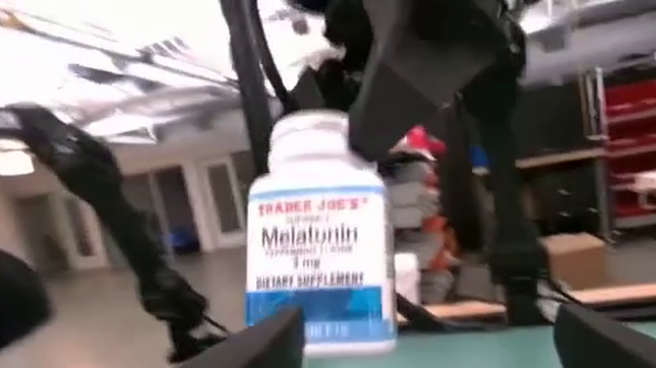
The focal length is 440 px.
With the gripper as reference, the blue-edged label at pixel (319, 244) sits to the left.
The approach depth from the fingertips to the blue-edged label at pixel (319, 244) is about 3 cm.
